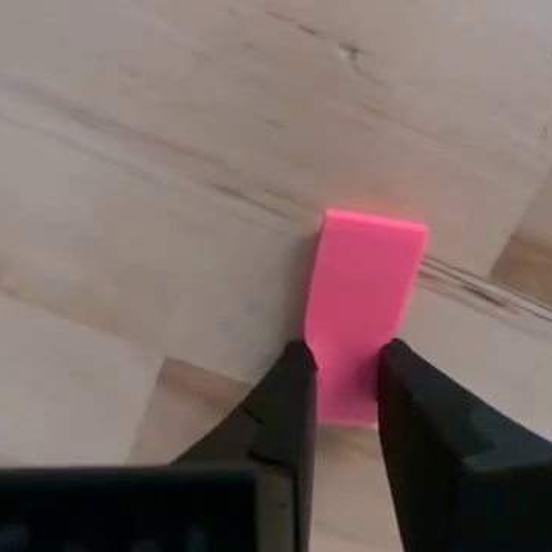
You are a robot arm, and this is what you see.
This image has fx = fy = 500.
Could you tell me the width of the small pink-red eraser at column 370, row 246? A rough figure will do. Say it as you would aloud. Answer: Nineteen millimetres
